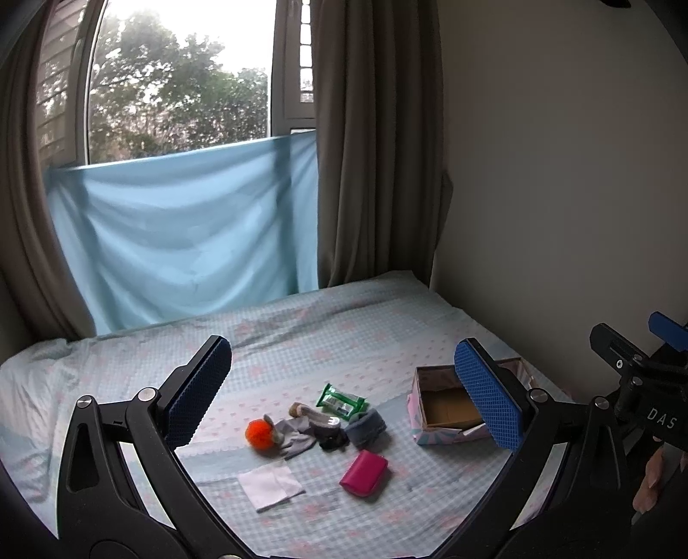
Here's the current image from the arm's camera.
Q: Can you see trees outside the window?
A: Yes, there are leafy trees outside the window.
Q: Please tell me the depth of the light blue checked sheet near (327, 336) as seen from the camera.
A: Somewhere near 0.877 m.
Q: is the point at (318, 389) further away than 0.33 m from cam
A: yep
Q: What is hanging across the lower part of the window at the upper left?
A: A light blue cloth
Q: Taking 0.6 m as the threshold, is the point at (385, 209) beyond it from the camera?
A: yep
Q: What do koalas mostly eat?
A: Koalas mostly eat eucalyptus leaves.
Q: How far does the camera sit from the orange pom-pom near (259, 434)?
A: Close to 0.491 m.
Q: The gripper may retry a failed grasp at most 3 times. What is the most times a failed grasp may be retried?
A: 3 times
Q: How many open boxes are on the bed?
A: Just one
